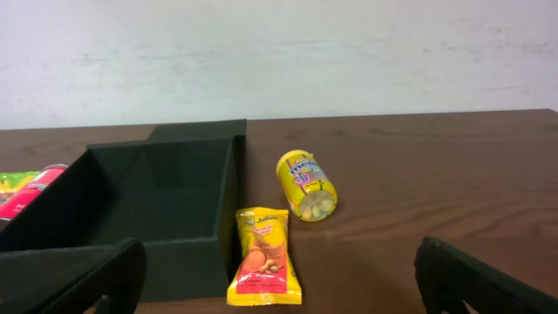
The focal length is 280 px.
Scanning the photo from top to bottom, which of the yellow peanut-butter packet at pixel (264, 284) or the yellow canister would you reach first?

The yellow canister

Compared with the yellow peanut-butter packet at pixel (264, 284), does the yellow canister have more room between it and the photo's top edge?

No

